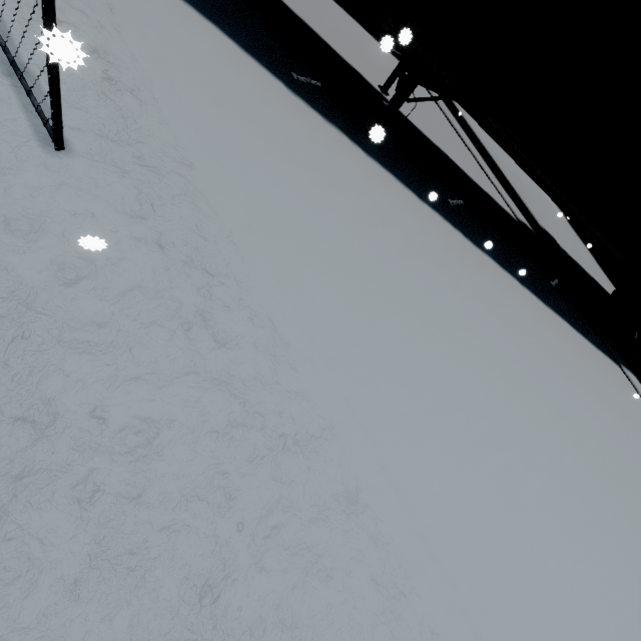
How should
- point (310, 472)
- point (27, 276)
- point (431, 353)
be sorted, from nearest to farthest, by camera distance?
point (27, 276) → point (310, 472) → point (431, 353)

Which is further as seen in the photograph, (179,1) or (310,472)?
(179,1)

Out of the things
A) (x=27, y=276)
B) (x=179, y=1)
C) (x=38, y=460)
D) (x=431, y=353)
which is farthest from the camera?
(x=179, y=1)

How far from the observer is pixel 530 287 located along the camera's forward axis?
6.79m

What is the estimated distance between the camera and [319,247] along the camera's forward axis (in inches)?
142

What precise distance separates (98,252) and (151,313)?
54 cm

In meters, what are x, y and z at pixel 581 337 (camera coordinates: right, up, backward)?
(5.91, -0.37, -7.27)

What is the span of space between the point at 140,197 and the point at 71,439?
5.84 ft

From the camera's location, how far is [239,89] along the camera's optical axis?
160 inches

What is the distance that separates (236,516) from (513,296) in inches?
240

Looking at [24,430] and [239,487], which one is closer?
[24,430]

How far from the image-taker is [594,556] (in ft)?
13.0

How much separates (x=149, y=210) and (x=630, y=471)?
8238 millimetres

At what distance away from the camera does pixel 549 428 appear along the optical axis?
4676 millimetres

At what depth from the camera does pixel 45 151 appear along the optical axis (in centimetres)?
225

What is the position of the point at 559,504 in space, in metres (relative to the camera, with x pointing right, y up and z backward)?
(2.99, -2.30, -4.01)

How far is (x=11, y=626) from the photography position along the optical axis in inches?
52.1

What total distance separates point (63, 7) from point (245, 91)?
1834 mm

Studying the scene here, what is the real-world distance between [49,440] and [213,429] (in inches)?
32.5

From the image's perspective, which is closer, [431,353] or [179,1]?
[431,353]

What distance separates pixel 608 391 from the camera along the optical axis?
673 cm

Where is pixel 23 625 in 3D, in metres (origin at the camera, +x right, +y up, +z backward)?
(-1.25, -1.28, -1.34)

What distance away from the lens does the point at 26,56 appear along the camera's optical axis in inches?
97.7
